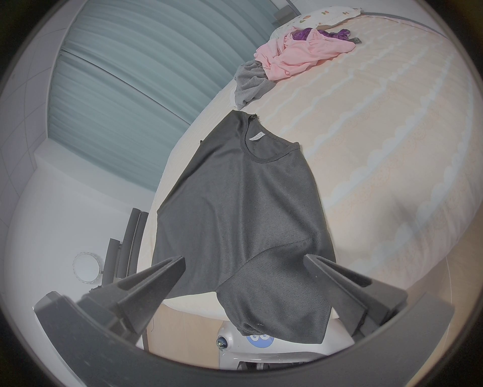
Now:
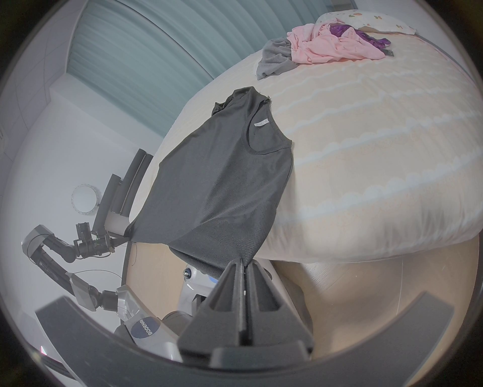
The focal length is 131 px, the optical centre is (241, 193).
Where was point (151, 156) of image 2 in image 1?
[146, 213]
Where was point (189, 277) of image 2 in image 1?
[225, 346]
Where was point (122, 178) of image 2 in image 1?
[121, 241]
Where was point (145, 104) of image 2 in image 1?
[130, 163]
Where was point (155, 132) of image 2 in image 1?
[145, 188]
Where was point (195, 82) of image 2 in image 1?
[173, 131]
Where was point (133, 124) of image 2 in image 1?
[122, 183]
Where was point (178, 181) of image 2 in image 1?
[183, 244]
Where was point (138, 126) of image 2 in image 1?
[127, 185]
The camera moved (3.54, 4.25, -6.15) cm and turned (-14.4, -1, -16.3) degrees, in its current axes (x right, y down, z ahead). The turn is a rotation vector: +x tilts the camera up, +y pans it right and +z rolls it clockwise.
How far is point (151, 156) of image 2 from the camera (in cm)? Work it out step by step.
Same point in image 1: (146, 213)
Lens distortion: too large to triangulate
Depth ~ 212.2 cm
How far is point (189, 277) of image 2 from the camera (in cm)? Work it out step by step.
Same point in image 1: (225, 346)
Lens distortion: too large to triangulate
Depth ~ 41.9 cm
